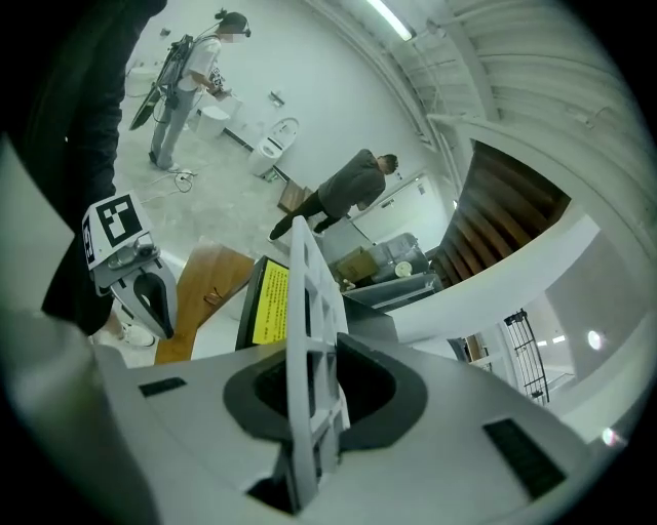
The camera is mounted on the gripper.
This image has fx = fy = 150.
[request] The spot at pixel (439, 250) and the spot at pixel (417, 245): which is further from the camera?
[reply] I think the spot at pixel (439, 250).
[request] Checking: how far is the spot at pixel (389, 184) from my camera right now, in metres?
[reply] 3.04 metres from the camera.
[request] Could you estimate how far the spot at pixel (348, 271) is from the camera, in metres?
[reply] Maybe 2.19 metres.
[request] Along the viewing direction, how far away is the spot at pixel (271, 284), in metres?
[reply] 0.14 metres or so.
[request] what is distance of the spot at pixel (239, 184) to the camera
Answer in metres.
[reply] The spot at pixel (239, 184) sits about 2.02 metres away.
[request] How far does the spot at pixel (270, 230) lie from the point of view of this shot, in metres?
[reply] 2.07 metres from the camera.
